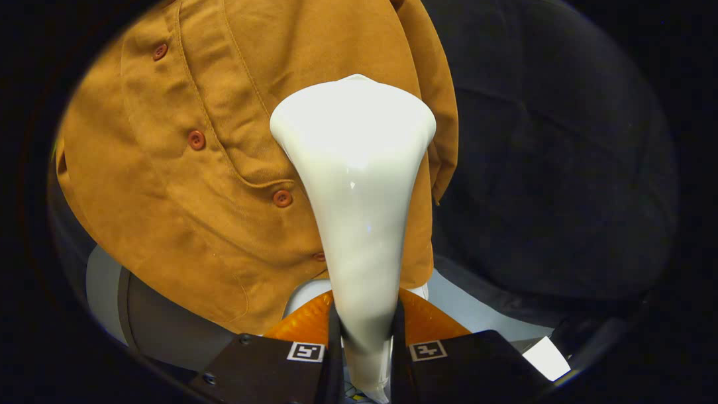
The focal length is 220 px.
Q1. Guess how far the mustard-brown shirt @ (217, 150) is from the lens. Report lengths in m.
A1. Maybe 0.127 meters.

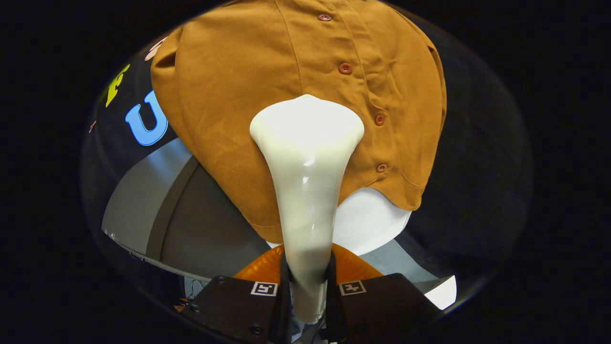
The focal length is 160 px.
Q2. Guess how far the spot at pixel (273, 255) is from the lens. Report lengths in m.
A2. Maybe 0.114 meters.

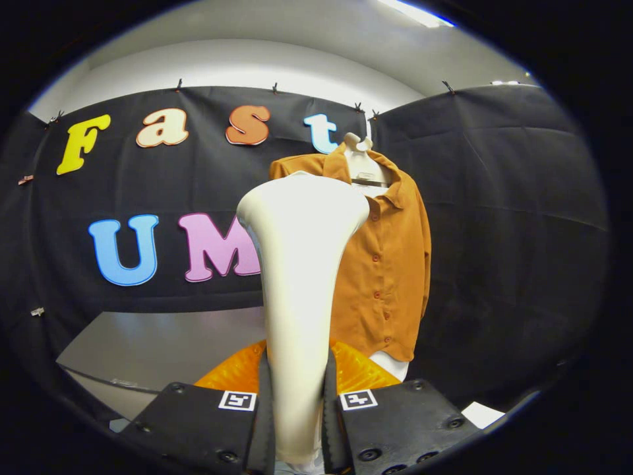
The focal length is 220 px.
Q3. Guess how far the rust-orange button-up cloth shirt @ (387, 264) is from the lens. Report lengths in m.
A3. Maybe 0.480 meters.

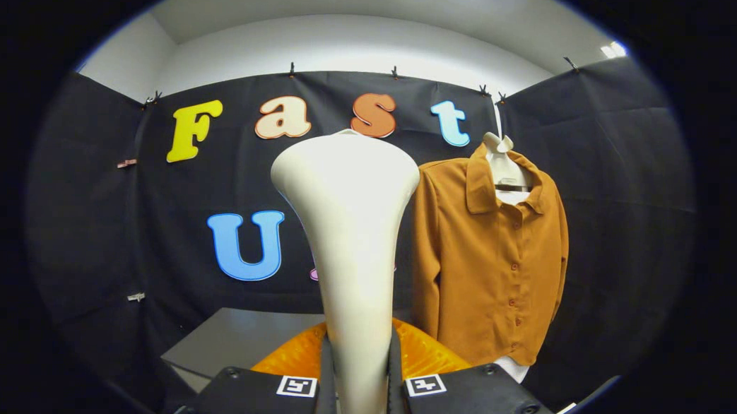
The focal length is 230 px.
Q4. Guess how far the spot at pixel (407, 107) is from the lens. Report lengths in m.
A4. Maybe 1.028 meters.

